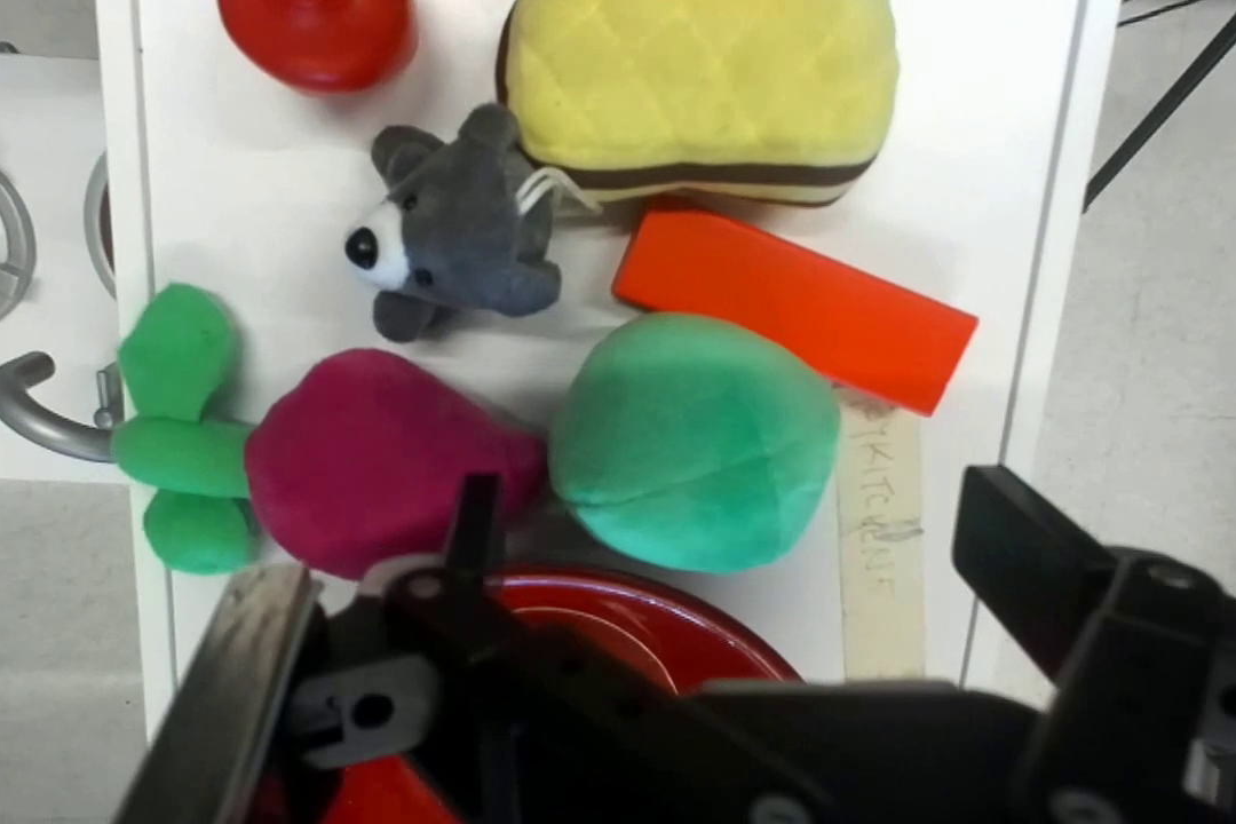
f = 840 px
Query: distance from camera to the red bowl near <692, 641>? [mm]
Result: 218 mm.
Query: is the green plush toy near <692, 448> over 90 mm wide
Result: No.
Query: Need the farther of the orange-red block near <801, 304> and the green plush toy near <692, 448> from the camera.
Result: The orange-red block.
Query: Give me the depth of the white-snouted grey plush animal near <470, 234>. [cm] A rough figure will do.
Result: 17 cm.
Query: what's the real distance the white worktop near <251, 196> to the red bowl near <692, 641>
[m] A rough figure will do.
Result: 0.17 m.
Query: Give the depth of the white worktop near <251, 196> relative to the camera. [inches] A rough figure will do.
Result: 9 in.
